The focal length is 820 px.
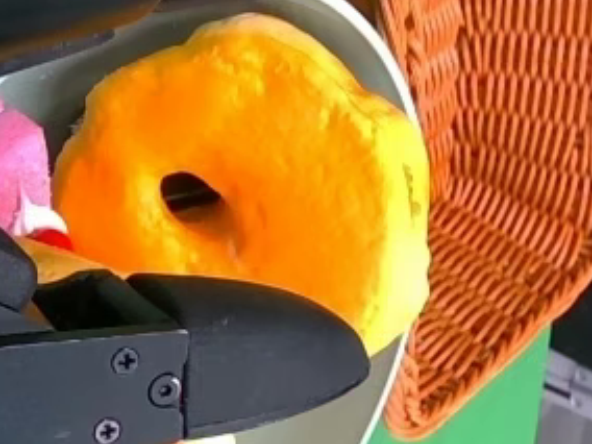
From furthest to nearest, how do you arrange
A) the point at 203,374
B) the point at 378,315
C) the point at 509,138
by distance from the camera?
the point at 509,138
the point at 378,315
the point at 203,374

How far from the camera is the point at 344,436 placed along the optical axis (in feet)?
0.848

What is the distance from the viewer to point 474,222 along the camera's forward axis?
1.527ft

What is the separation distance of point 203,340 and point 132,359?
0.011 metres

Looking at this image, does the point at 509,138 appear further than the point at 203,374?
Yes

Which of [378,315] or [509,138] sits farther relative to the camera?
[509,138]

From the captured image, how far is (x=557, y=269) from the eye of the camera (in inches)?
17.72

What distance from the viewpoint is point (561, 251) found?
456 mm

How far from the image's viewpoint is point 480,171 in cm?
46.7

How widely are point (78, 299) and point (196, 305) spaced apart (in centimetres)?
1.6

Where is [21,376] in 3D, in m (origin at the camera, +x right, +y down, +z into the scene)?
(-0.032, 0.018, 0.091)

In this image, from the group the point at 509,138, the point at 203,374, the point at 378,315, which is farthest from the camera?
the point at 509,138

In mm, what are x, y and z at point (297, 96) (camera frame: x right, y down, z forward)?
(0, -26, 171)

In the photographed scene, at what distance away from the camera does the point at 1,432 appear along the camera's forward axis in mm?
91

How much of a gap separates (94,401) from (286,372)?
0.103 ft

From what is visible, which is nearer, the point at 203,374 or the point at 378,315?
the point at 203,374

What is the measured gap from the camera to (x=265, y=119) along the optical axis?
0.171m

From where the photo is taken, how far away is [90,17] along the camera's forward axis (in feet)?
0.275

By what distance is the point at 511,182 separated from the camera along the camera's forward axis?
1.518ft

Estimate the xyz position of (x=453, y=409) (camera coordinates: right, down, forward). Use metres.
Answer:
(0.069, 0.083, 0.373)

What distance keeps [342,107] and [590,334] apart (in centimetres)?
102.2

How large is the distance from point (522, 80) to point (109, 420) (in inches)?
14.85

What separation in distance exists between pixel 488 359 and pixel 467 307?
0.033 meters
